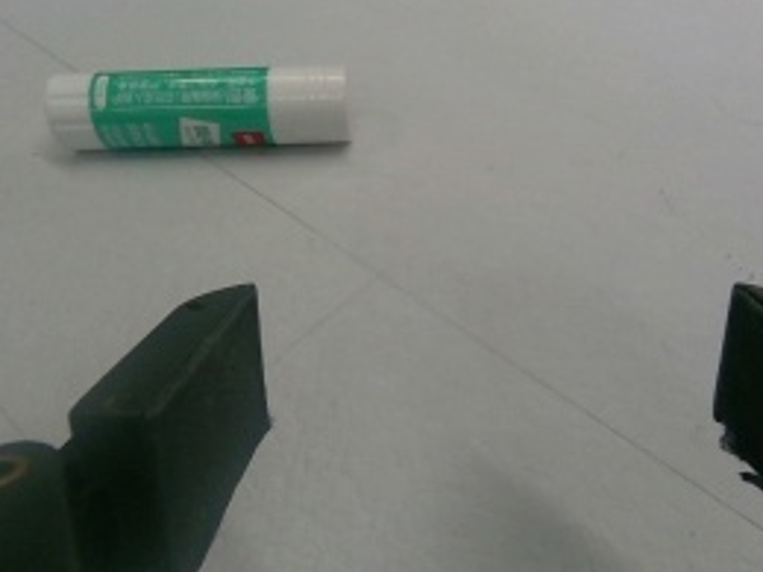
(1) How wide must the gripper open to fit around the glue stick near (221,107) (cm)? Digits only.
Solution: 2.3
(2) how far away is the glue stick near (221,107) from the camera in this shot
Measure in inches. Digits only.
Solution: 8.1
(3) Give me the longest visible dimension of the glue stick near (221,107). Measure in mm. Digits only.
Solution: 94
